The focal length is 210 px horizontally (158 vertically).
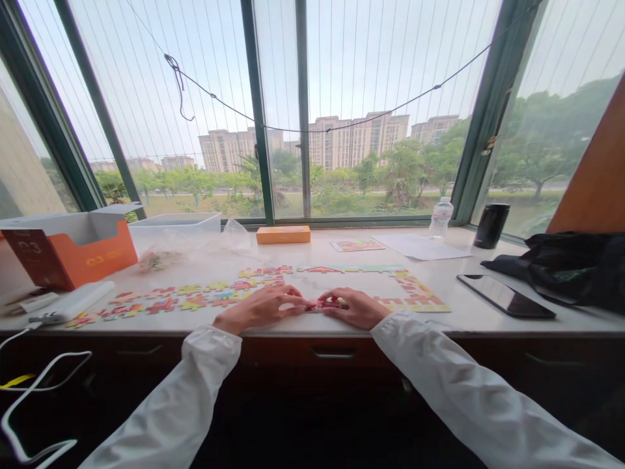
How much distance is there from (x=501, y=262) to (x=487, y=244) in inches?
8.51

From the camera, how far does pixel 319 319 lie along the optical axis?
41.0 centimetres

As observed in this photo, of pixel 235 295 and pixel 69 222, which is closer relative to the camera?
pixel 235 295

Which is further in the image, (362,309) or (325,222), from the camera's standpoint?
(325,222)

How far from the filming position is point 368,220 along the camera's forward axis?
44.08 inches

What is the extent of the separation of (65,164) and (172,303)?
112.4 centimetres

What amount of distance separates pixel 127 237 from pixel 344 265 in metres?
0.706

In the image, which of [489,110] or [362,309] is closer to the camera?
[362,309]

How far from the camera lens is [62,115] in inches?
30.35

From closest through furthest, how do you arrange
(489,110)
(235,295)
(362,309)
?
(362,309), (235,295), (489,110)

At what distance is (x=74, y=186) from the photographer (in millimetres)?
905

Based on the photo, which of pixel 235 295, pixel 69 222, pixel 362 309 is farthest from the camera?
pixel 69 222

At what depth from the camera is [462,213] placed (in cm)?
112.6

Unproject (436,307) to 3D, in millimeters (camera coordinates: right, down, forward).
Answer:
(250, 198, 454)

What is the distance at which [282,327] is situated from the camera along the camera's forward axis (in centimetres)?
37.9

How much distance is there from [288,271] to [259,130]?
761 millimetres

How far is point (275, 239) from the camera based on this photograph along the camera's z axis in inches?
33.96

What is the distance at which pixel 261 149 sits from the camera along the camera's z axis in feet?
2.844

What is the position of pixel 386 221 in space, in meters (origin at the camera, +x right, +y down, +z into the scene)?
(0.377, -0.093, 1.112)

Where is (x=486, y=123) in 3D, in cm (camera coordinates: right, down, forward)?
(72.6, -61.9, 92.2)

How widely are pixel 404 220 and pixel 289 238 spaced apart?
652 millimetres

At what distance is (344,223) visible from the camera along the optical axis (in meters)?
1.130

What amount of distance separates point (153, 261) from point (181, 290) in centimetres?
21.1
